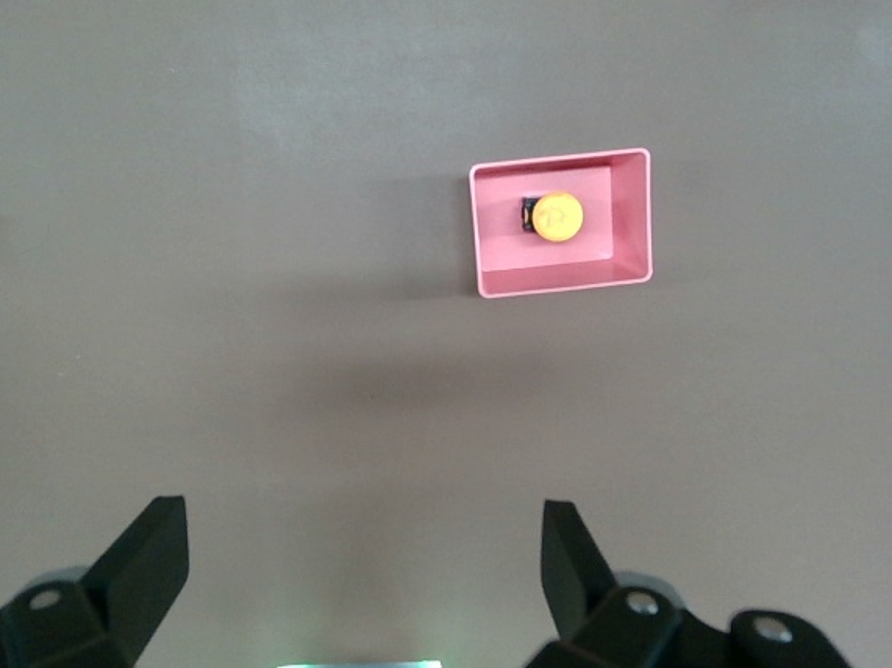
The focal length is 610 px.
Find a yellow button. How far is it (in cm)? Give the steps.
Position in the image: (556, 216)
Opposite edges: (533, 216), (583, 216)
Size in the image = 583 - 533 = 50 px
Physical size: about 3.9 cm
Distance from the camera = focal length * physical size / size in the image = 610 * 3.9 / 50 = 47.6 cm
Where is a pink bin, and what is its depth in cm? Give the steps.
Position in the image: (610, 253)
Opposite edges: (474, 231), (650, 215)
Size in the image = sqrt((650 - 474)^2 + (231 - 215)^2) = 177 px
Physical size: about 15.0 cm
Distance from the camera = focal length * physical size / size in the image = 610 * 15.0 / 177 = 51.7 cm
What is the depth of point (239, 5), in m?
0.51
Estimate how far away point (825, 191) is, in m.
0.55
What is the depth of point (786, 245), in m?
0.56
